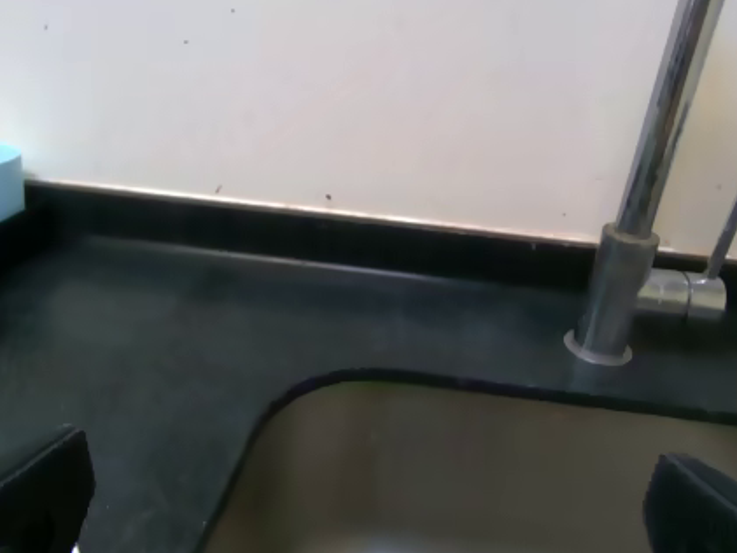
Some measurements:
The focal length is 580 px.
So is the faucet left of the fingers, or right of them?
Right
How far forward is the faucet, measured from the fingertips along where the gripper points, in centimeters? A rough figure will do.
Approximately 26 cm
